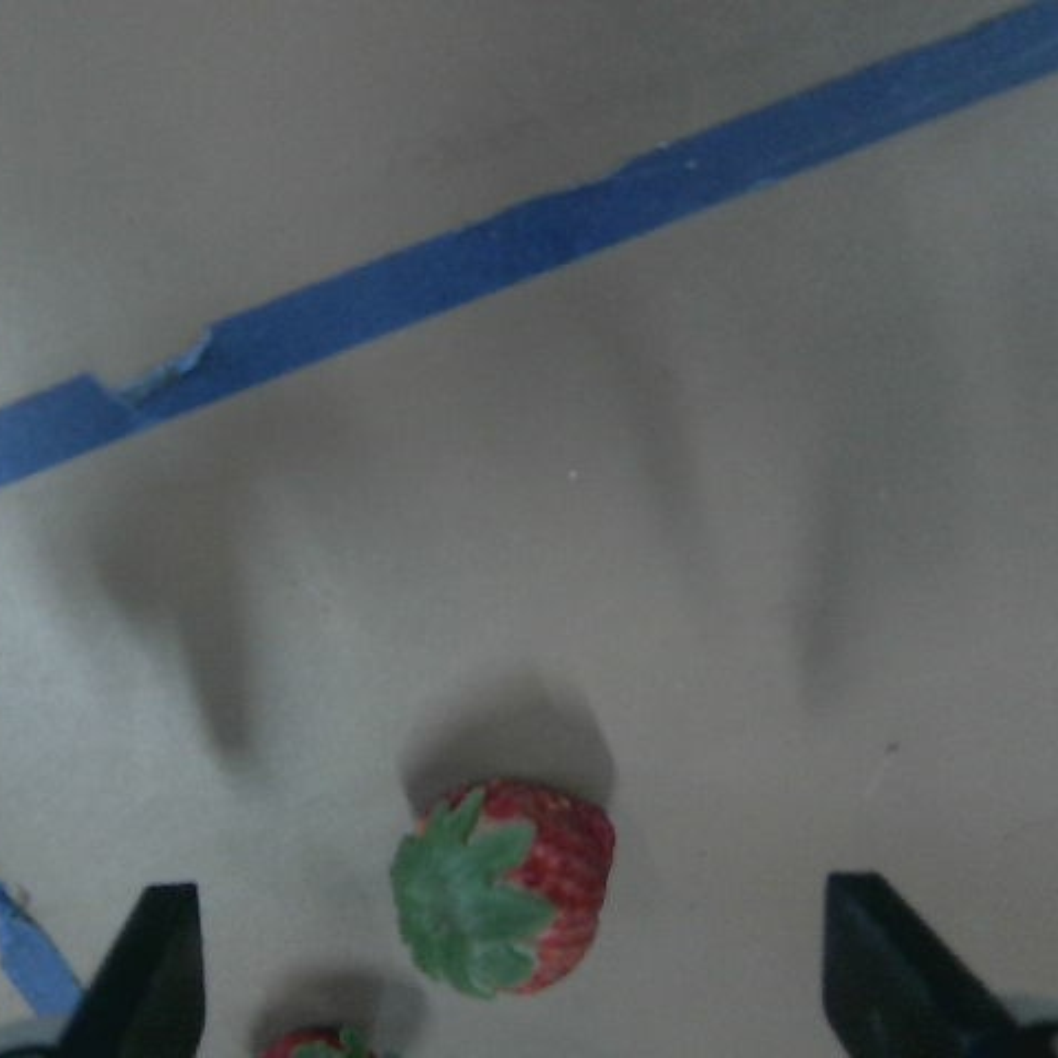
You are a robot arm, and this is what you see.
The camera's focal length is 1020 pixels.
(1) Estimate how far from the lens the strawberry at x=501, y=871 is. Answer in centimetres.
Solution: 14.7
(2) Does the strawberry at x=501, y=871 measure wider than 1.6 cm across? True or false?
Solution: true
